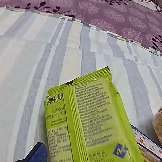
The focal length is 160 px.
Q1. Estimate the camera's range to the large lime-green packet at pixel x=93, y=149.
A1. Around 10.6 cm.

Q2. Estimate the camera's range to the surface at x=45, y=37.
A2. Around 37.4 cm.

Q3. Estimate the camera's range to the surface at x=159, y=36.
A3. Around 63.0 cm.

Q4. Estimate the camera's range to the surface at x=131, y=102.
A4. Around 23.0 cm.

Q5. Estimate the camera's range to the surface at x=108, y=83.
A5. Around 14.2 cm.

